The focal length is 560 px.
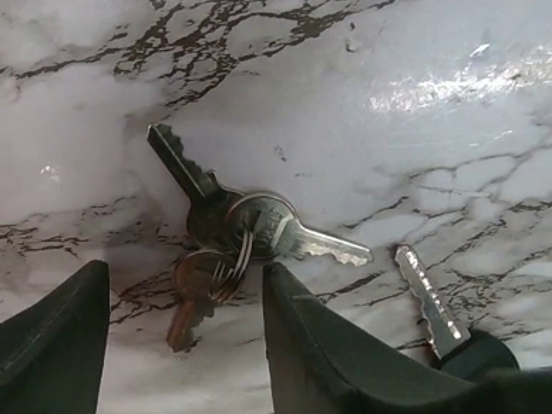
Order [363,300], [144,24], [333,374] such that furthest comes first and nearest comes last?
[363,300], [144,24], [333,374]

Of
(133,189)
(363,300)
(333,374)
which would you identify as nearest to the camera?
(333,374)

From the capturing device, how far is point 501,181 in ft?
0.468

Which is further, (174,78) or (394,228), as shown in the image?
(394,228)

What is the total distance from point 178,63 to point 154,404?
11.3cm

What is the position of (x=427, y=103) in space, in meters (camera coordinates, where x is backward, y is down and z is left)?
(-0.132, -0.024, -0.034)

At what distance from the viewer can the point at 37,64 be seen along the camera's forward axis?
12.1 centimetres

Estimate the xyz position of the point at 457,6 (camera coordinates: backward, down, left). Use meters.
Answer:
(-0.121, -0.042, -0.038)

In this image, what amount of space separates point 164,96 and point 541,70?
8.4cm

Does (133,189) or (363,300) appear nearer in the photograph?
(133,189)

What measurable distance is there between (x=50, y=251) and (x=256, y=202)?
58 mm

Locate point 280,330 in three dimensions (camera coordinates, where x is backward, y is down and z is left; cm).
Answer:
(-11.2, 2.5, -0.1)

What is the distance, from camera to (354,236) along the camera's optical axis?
149 mm

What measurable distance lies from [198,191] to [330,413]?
0.267ft

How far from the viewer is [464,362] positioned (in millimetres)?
162

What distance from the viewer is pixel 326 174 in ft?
0.457

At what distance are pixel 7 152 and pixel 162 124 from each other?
0.040m

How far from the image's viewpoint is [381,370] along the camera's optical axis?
79 mm

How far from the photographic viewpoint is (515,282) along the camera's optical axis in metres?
0.159

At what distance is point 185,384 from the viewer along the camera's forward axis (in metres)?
0.174

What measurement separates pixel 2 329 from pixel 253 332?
0.084 metres

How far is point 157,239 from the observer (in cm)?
14.6
